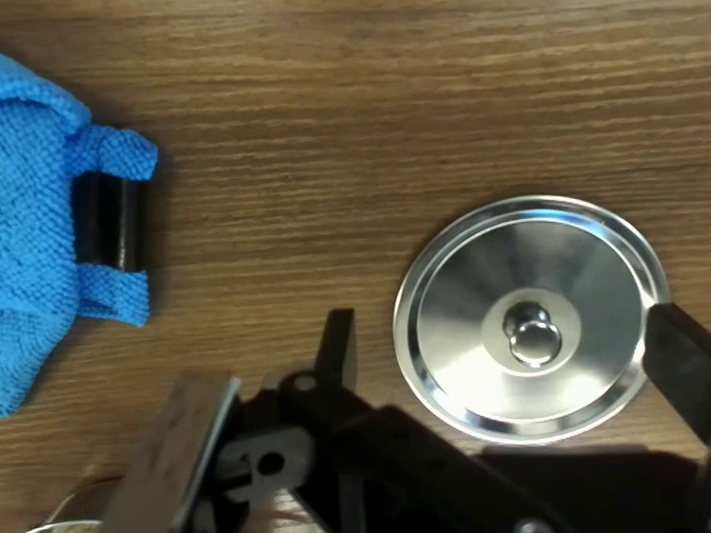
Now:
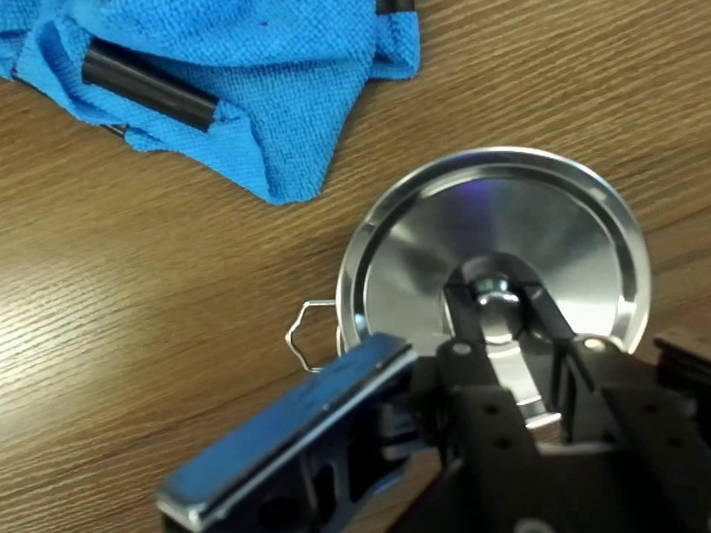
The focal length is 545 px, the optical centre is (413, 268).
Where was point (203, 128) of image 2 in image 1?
out of view
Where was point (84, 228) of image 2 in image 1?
out of view
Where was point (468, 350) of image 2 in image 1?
on the gripper
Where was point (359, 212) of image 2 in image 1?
[70, 438]
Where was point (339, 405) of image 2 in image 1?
on the gripper
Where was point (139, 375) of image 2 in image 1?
out of view
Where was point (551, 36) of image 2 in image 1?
[312, 320]
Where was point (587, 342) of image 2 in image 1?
moved
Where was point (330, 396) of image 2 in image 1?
on the gripper
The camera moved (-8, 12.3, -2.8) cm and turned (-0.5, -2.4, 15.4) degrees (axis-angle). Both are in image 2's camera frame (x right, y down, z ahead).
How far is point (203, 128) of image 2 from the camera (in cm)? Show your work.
Match in image 1: out of view, so can't triangulate
Depth ~ 22.1 cm
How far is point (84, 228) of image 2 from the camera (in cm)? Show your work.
Match in image 1: out of view, so can't triangulate
Depth ~ 24.7 cm
